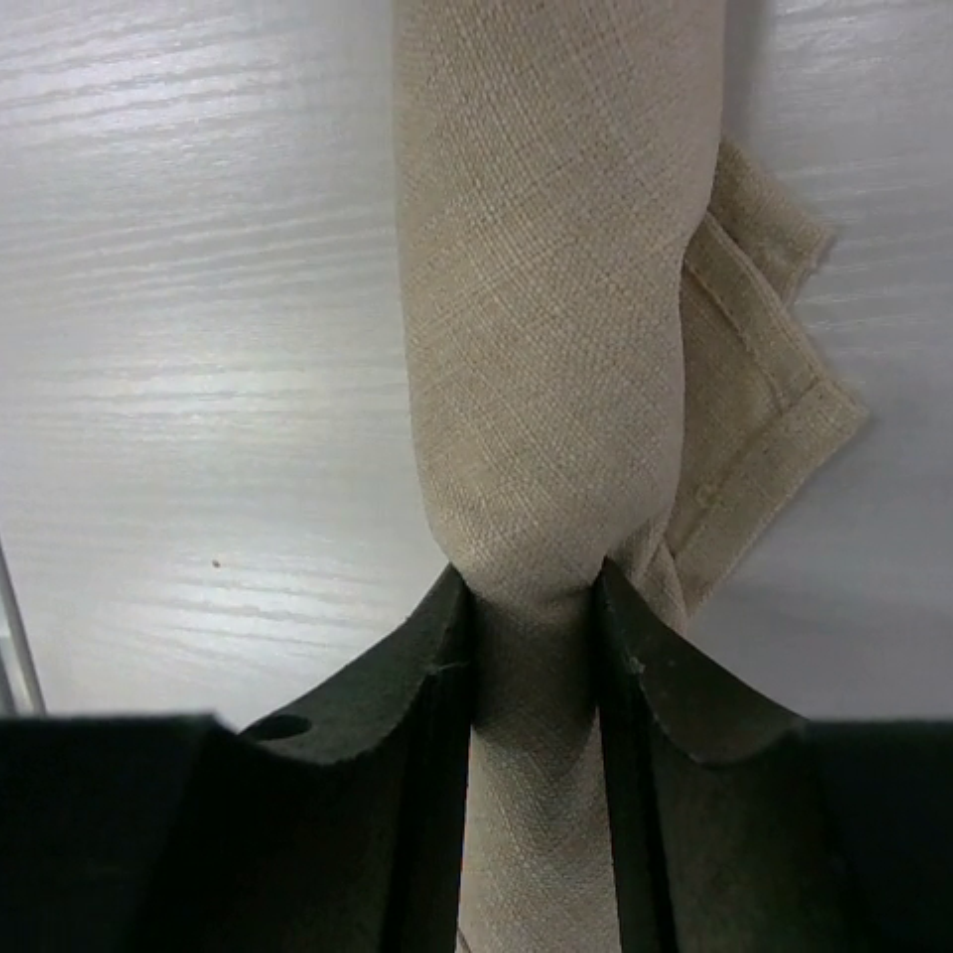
How far does the hand have to reach forward to get level with the napkin at (548, 298)?
Answer: 1.2 cm
teleop check: sideways distance from claw to the napkin at (548, 298)?
Answer: right: 0.3 cm
